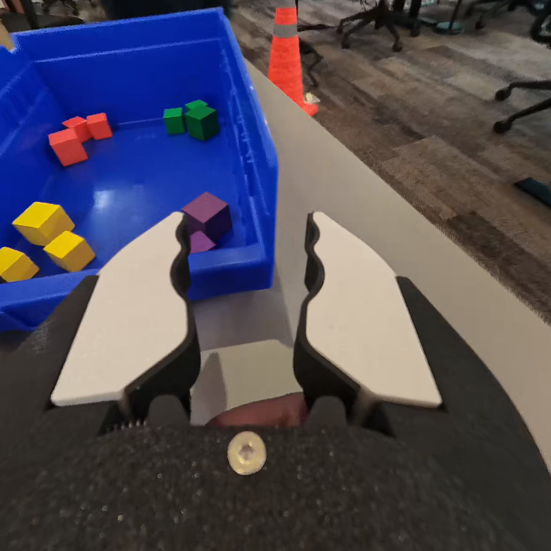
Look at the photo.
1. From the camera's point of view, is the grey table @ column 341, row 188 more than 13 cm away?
yep
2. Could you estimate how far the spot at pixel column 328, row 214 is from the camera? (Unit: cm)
25.3 cm
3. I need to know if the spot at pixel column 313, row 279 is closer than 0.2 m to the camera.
yep
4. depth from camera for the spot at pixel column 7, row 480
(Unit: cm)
5.0 cm
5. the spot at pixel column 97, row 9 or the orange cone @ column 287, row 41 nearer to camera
the orange cone @ column 287, row 41
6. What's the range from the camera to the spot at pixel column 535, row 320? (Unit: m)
0.199 m
